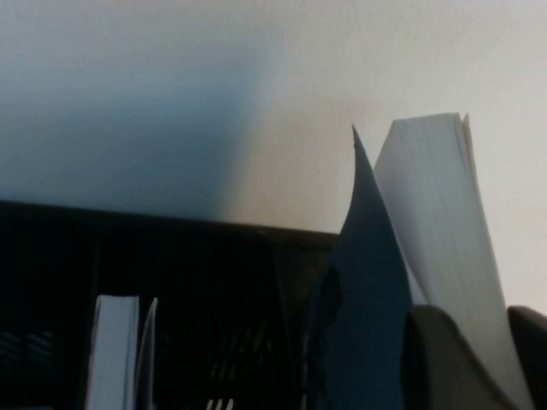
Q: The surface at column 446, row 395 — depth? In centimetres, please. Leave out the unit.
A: 7.6
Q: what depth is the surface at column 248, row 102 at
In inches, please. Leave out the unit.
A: 8.8
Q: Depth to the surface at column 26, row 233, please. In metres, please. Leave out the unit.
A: 0.249
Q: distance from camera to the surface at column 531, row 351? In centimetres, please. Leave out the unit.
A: 10.0
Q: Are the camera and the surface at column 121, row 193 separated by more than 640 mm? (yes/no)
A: No.
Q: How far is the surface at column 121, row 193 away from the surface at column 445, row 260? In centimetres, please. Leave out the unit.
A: 19.2
